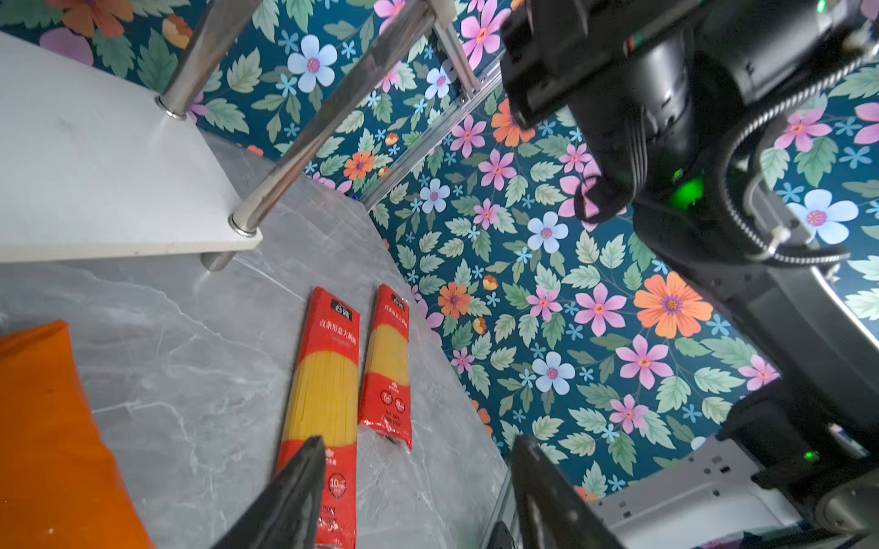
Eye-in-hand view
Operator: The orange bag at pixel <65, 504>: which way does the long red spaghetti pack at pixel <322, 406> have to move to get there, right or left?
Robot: Left.
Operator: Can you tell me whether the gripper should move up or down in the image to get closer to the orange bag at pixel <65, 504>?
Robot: Down.
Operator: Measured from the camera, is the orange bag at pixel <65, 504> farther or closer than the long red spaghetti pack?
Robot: Closer.
